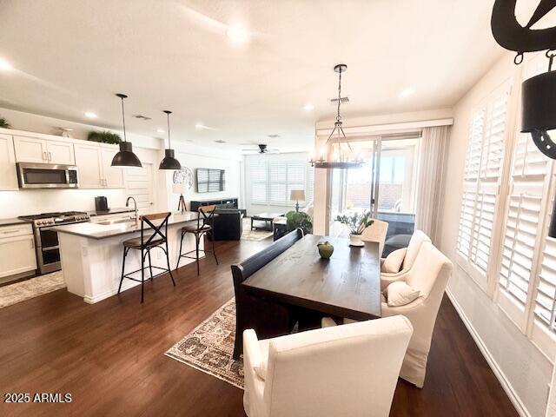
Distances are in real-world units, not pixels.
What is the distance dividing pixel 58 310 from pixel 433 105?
229 inches

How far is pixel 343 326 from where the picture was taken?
970 millimetres

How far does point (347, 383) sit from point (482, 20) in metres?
2.51

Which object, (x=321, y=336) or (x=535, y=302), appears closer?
(x=321, y=336)

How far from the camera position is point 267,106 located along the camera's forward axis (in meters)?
3.69

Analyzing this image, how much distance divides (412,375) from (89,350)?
2.79 metres

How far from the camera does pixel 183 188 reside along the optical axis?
6750 millimetres

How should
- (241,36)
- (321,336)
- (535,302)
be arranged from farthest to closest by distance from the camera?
1. (241,36)
2. (535,302)
3. (321,336)

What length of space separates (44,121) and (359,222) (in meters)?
5.74

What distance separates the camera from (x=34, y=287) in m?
3.39

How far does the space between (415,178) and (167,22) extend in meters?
5.03

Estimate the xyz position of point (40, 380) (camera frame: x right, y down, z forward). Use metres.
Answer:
(-1.86, 1.35, 1.84)

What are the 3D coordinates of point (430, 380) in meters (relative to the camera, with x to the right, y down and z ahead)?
(1.22, 1.37, 1.87)

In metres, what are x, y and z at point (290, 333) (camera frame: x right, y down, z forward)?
(0.11, 1.11, 2.08)

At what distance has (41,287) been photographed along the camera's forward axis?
11.1 ft

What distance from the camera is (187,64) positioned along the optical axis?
7.82 ft

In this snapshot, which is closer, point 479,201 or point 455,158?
point 479,201

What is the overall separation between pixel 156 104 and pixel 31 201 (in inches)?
116

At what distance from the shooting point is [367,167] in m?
4.39

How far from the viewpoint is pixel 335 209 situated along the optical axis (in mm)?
4906

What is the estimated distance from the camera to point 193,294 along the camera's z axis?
321 centimetres

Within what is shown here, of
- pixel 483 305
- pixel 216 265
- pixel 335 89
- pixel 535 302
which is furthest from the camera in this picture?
pixel 216 265
